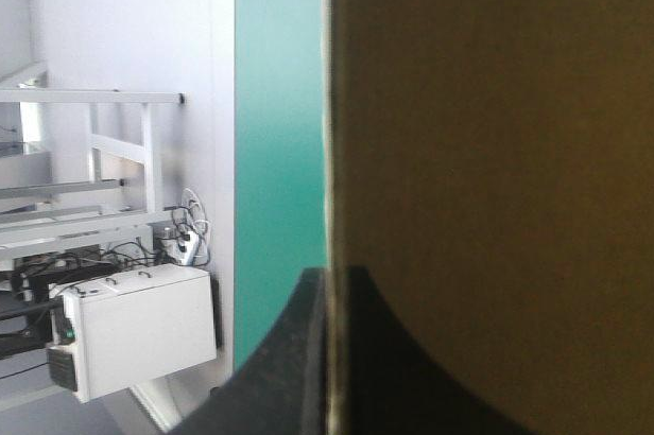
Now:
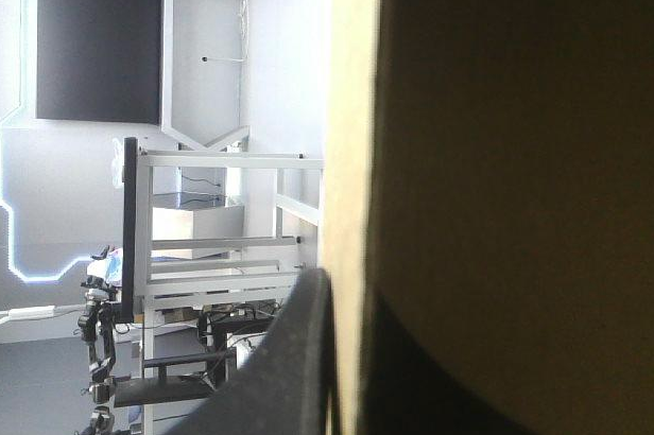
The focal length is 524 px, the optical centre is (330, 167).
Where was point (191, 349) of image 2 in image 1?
[3, 307]
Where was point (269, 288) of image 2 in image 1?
[89, 233]
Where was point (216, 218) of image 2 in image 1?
[15, 166]
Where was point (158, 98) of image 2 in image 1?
out of view
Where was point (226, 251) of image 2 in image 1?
[32, 204]
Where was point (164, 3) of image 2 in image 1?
out of view
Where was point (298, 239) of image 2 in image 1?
[121, 181]
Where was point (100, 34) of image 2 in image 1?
out of view
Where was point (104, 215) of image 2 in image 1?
out of view
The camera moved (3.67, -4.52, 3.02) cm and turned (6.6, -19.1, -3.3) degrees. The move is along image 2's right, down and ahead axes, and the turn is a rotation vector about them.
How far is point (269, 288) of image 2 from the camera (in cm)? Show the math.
Same point in image 1: (89, 233)
Lens distortion: small
With the camera's turn undone = (89, 233) rotated by (-6.6, 19.1, 3.3) degrees = (271, 279)
Shift in y = 279 - 288 = -9 px, too small to triangulate
Depth ~ 289.6 cm
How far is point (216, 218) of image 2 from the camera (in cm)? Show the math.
Same point in image 1: (15, 166)
Lens distortion: small
With the camera's turn undone = (15, 166) rotated by (-6.6, 19.1, 3.3) degrees = (218, 212)
Shift in y = 212 - 218 = -6 px, too small to triangulate
Depth ~ 505.6 cm
